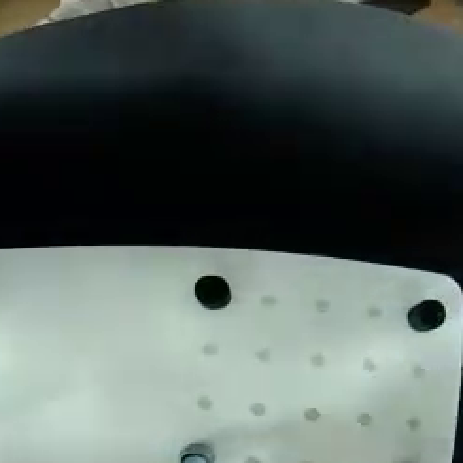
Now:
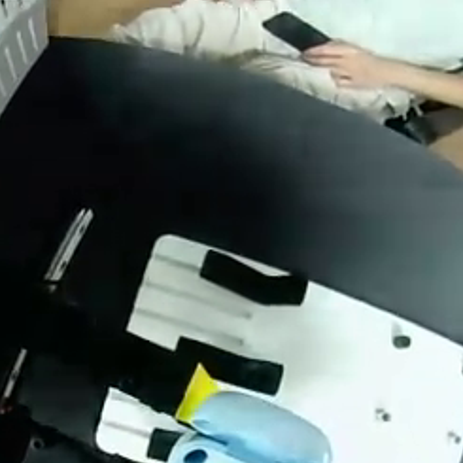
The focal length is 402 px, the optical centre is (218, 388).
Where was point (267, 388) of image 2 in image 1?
out of view
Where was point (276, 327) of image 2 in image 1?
out of view
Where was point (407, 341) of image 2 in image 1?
[211, 285]
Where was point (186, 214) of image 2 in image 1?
out of view
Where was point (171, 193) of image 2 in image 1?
out of view
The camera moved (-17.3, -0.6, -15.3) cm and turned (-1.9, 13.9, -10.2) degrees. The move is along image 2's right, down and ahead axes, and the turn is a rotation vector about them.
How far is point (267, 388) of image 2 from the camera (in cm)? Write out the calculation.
In image 1: out of view, so can't triangulate
Depth ~ 24.8 cm
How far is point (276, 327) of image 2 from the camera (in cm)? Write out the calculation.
In image 1: out of view, so can't triangulate
Depth ~ 28.0 cm
